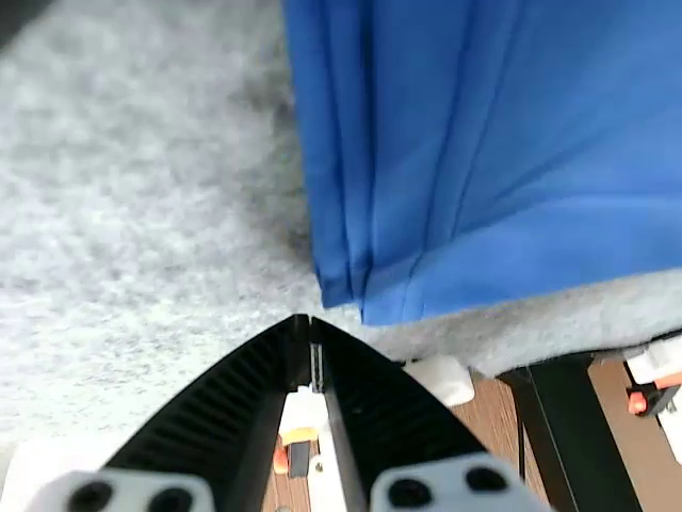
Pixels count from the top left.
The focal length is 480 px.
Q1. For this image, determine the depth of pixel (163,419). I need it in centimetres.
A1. Approximately 9.0 centimeters.

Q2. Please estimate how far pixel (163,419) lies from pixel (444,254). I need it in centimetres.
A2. They're about 7.3 centimeters apart.

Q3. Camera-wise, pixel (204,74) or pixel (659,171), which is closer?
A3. Pixel (204,74) is the nearer one.

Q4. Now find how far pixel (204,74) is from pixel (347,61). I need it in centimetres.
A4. 2.0 centimeters or so.

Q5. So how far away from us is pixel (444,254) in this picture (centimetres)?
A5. Close to 11.9 centimeters.

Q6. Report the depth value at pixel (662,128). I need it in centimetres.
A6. Depth: 9.0 centimeters.

